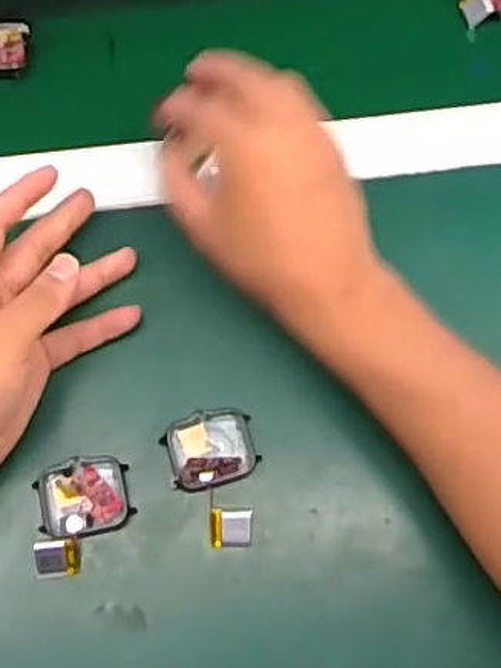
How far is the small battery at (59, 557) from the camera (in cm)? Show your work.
Edges: (33, 557), (80, 557)
Physical size ≈ 2.4 cm
Size in the image = 80 − 33 = 47 px
Focal length ≈ 860 px
Distance from the camera = focal length × physical size / size in the image = 860 × 2.4 / 47 = 43.9 cm
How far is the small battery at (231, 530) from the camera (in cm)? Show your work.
Edges: (209, 527), (252, 527)
Physical size ≈ 2.2 cm
Size in the image = 252 − 209 = 43 px
Distance from the camera = focal length × physical size / size in the image = 860 × 2.2 / 43 = 44.0 cm
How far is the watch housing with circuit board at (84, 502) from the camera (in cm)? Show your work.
Edges: (33, 487), (127, 487)
Physical size ≈ 4.9 cm
Size in the image = 127 − 33 = 94 px
Distance from the camera = focal length × physical size / size in the image = 860 × 4.9 / 94 = 44.8 cm
